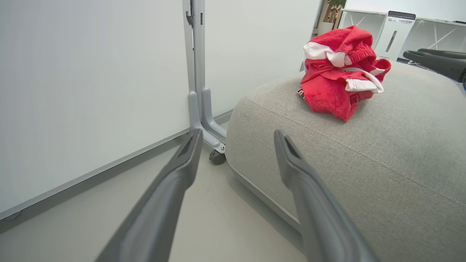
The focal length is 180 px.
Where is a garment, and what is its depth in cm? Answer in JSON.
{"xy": [334, 73], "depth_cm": 36.0}
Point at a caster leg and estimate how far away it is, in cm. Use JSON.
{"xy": [217, 158], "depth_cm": 68.2}
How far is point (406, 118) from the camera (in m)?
0.35
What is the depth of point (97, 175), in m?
0.60
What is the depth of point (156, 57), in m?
0.54
